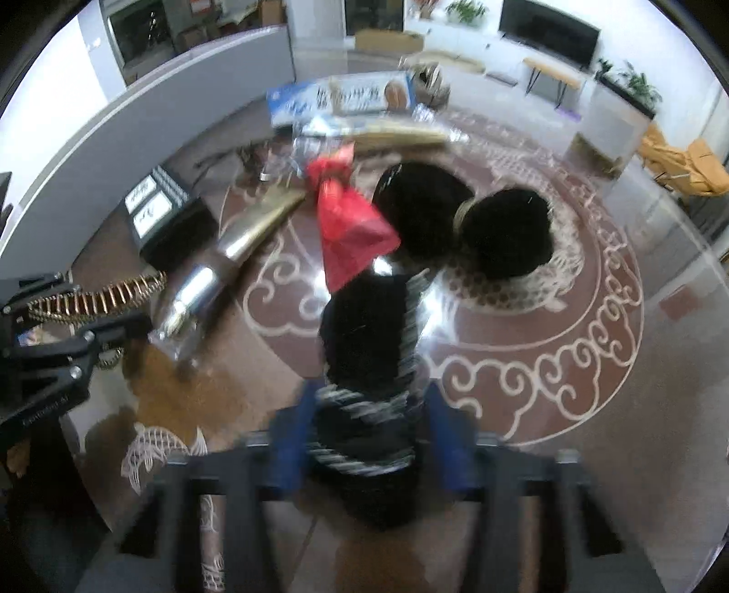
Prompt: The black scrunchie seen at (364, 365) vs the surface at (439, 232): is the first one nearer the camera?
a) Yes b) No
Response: a

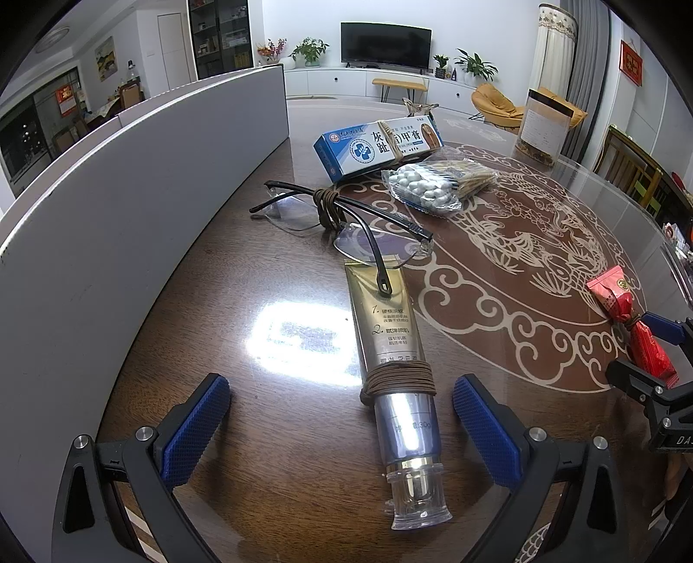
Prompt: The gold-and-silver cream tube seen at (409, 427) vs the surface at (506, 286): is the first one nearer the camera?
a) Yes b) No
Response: a

